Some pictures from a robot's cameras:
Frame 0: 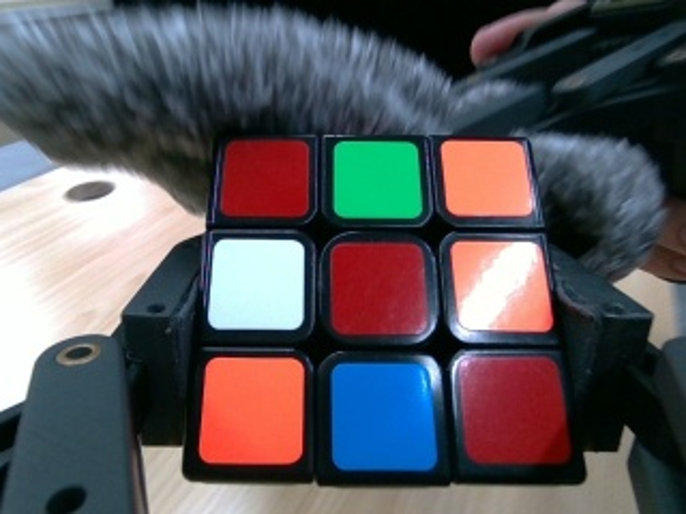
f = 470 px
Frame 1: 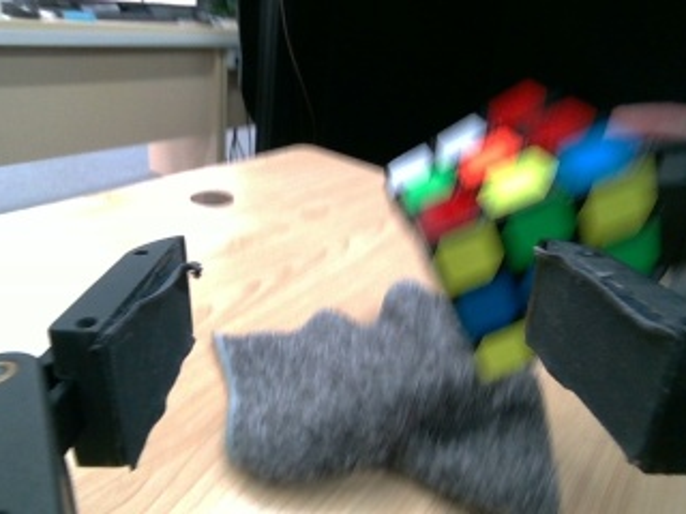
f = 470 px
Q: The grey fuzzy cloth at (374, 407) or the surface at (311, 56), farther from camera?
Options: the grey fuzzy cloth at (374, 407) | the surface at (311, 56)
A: the surface at (311, 56)
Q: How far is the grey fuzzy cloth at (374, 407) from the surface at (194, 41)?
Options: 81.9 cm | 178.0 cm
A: 178.0 cm
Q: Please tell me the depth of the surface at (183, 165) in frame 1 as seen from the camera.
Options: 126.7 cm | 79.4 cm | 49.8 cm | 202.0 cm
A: 202.0 cm
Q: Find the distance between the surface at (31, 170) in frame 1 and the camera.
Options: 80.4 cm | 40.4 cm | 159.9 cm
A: 159.9 cm
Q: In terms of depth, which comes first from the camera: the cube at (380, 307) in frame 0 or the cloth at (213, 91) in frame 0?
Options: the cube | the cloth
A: the cube
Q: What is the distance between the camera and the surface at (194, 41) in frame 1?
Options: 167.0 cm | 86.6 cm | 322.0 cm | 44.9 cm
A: 167.0 cm
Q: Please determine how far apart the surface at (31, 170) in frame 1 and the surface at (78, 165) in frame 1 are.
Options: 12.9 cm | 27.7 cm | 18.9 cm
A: 18.9 cm
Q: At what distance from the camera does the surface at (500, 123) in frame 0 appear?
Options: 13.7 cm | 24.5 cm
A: 13.7 cm
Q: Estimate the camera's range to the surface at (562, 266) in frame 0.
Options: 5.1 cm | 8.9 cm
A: 8.9 cm
